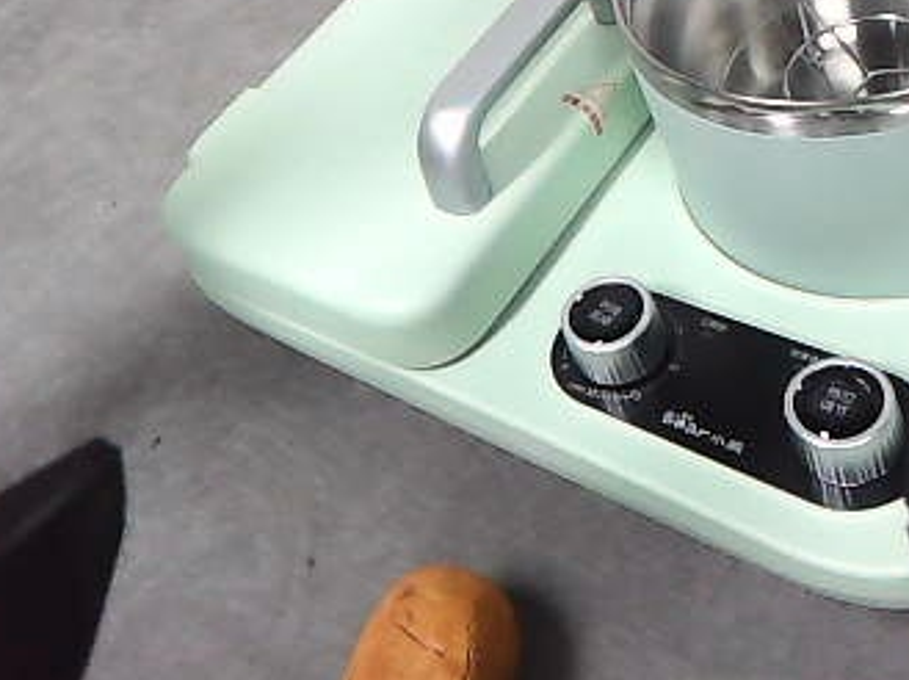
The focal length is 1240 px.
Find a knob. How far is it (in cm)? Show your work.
Position in the image: (844, 416)
Opposite edges: (828, 361), (862, 481)
Size in pixels = √((862 − 828)² + (481 − 361)²) = 125 px
Actual size ≈ 3.6 cm
Distance from the camera = focal length × actual size / size in pixels = 1240 × 3.6 / 125 = 35.7 cm
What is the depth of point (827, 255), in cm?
40.1
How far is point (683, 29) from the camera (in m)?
0.425
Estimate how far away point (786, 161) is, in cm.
37.3
